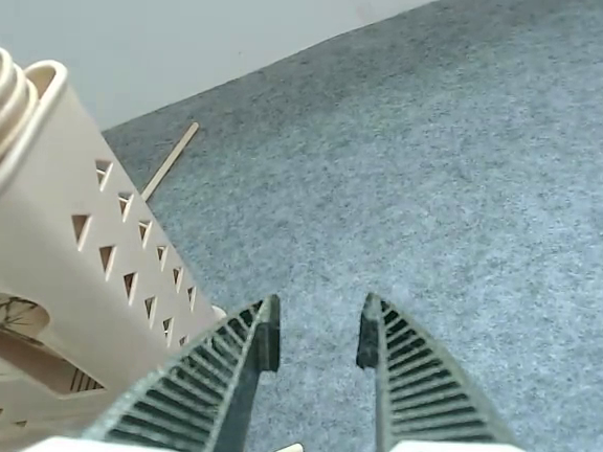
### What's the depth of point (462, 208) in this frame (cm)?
28.4 cm

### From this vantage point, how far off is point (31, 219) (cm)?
13.2 cm

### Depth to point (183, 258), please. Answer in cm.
31.0 cm

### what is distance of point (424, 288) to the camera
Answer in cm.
25.3 cm

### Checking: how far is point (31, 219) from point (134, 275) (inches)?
2.1 in

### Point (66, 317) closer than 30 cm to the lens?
Yes

